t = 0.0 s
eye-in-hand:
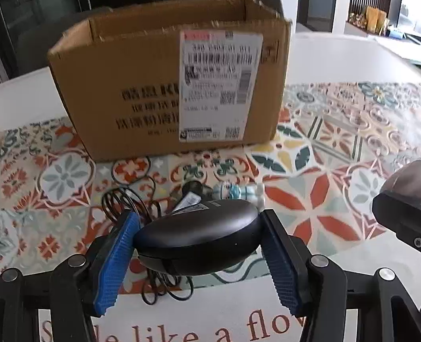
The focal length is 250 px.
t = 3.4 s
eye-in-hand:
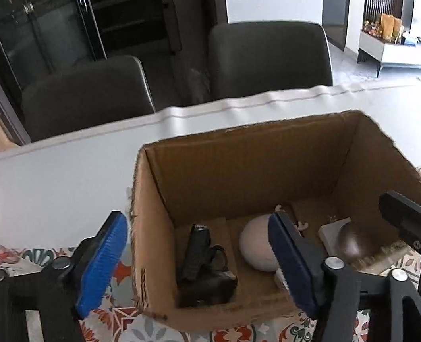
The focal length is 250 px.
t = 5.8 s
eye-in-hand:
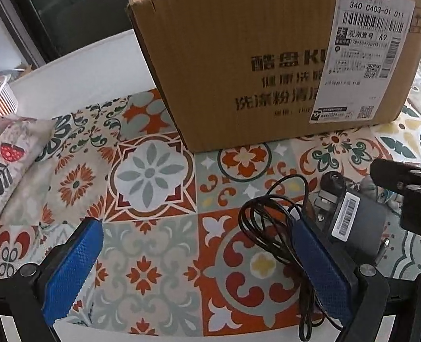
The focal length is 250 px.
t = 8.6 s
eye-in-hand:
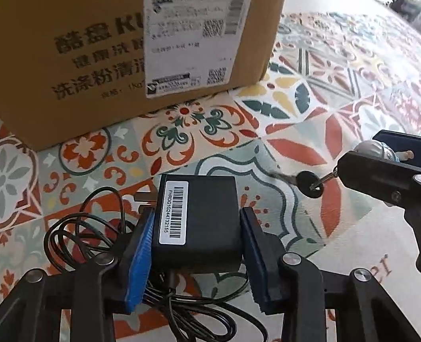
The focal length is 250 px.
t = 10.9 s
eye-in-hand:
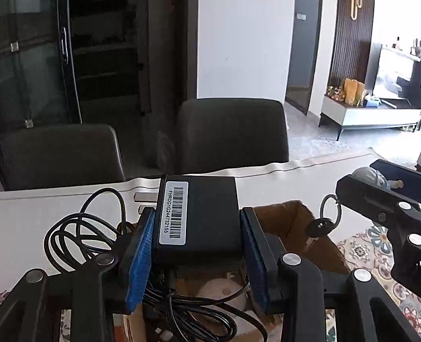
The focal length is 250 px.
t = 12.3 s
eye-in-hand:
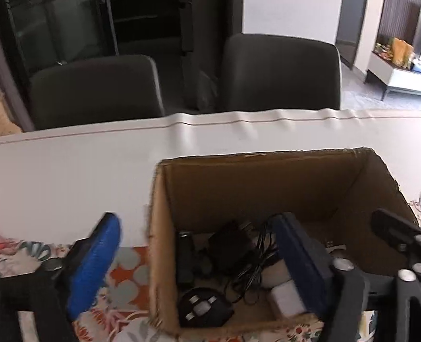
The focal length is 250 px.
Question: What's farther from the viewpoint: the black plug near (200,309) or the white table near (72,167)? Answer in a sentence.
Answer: Between the black plug near (200,309) and the white table near (72,167), the object deeper in the scene is the white table.

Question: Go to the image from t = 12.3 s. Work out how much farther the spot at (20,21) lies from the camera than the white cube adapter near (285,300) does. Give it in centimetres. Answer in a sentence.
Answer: Seen from the camera, the spot at (20,21) lies further off than the white cube adapter near (285,300) by about 68.0 centimeters.

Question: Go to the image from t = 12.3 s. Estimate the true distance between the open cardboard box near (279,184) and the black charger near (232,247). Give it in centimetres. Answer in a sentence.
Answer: The distance from the open cardboard box near (279,184) to the black charger near (232,247) is 9.0 centimeters.

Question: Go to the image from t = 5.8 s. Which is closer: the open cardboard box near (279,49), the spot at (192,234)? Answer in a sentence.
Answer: Between the spot at (192,234) and the open cardboard box near (279,49), the nearer to the camera turns out to be the open cardboard box near (279,49).

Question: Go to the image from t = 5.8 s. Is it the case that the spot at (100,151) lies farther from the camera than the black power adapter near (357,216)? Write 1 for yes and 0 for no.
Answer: 1

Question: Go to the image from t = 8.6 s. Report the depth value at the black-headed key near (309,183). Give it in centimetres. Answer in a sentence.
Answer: The black-headed key near (309,183) appears at a camera distance of 17.5 centimeters.

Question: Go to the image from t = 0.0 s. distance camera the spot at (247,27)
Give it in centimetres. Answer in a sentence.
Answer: The depth of the spot at (247,27) is 18.4 centimeters.

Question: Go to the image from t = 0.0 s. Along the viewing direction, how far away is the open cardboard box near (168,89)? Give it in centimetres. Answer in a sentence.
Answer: The picture puts the open cardboard box near (168,89) at a depth of 22.1 centimeters.

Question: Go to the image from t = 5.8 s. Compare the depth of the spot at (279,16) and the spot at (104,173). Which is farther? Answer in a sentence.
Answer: Given the spot at (279,16) and the spot at (104,173), the farther one from the lens is the spot at (104,173).

